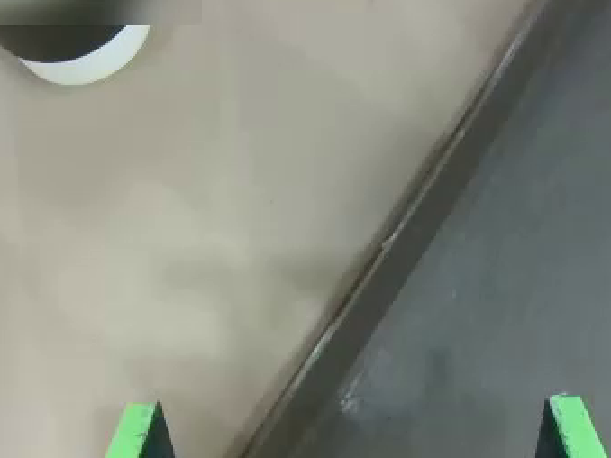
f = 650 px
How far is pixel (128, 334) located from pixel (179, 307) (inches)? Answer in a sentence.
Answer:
It comes to 0.9 inches.
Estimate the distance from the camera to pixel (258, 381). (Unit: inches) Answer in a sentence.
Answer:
The depth is 9.6 inches.
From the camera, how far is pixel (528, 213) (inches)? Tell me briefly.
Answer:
10.2 inches or so.
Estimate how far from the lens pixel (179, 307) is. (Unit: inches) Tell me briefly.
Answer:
Approximately 9.7 inches.
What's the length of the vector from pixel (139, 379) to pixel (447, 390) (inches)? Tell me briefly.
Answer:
4.7 inches
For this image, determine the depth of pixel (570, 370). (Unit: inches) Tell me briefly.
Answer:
9.9 inches, roughly.
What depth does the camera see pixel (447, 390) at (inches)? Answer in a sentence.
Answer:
The camera is 9.7 inches from pixel (447, 390).
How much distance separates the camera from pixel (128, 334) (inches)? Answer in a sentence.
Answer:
Pixel (128, 334) sits about 9.5 inches away.
